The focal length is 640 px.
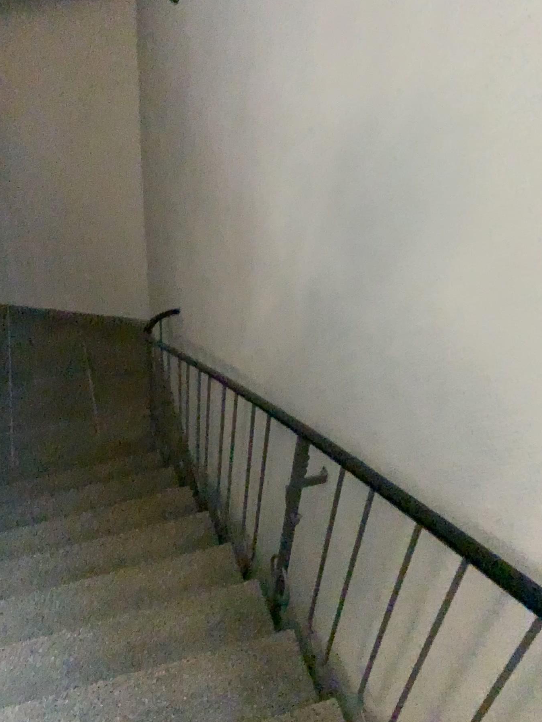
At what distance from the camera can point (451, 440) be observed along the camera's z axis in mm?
1318

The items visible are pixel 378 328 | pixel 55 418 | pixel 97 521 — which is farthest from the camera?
pixel 55 418

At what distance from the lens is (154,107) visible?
169 inches

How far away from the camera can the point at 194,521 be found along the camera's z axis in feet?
10.6

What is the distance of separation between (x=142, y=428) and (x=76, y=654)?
2.44 m

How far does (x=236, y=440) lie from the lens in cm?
309

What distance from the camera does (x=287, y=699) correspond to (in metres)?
1.97

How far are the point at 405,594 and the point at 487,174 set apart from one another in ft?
3.40

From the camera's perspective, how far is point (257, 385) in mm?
2651

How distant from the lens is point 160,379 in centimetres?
404

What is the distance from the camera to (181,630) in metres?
2.31

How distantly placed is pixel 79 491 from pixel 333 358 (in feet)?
7.72

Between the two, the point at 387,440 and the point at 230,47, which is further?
the point at 230,47

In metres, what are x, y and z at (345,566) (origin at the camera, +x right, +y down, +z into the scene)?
(0.22, 0.60, 1.90)

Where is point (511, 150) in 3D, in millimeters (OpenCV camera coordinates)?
(386, -339, 1026)

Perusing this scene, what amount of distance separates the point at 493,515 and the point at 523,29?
830mm

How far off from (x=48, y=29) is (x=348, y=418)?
152 inches

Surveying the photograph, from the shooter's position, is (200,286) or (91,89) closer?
(200,286)

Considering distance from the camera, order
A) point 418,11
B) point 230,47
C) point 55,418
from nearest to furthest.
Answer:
point 418,11 → point 230,47 → point 55,418

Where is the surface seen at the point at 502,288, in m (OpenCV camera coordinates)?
(0.40, -0.12, 1.10)

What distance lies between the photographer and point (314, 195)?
1.81m

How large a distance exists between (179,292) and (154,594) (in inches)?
81.2

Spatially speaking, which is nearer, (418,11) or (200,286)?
(418,11)
